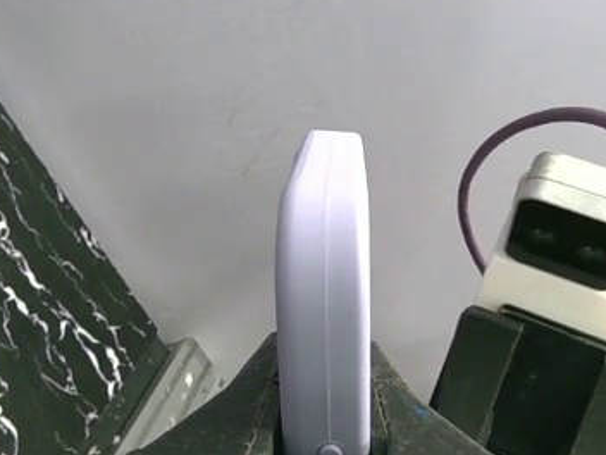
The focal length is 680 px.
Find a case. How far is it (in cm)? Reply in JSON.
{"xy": [321, 242], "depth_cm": 9.5}
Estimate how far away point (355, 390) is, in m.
0.092
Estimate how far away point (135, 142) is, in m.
0.685
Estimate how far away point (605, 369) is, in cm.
22.5
